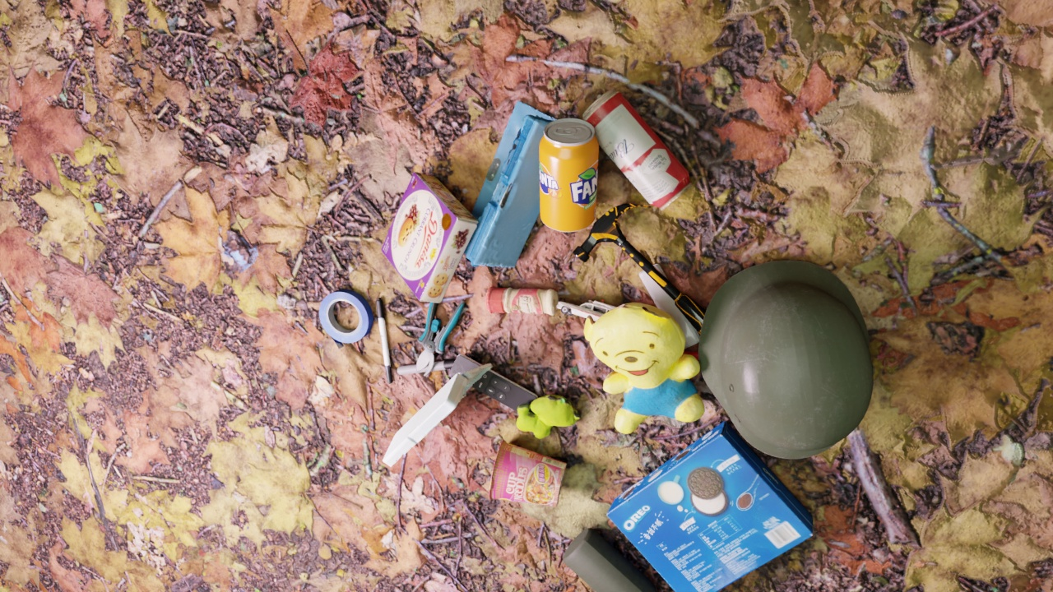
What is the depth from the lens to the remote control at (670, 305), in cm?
109.2
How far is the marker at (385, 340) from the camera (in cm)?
126.7
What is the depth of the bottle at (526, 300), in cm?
114.9
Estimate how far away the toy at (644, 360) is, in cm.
106.7
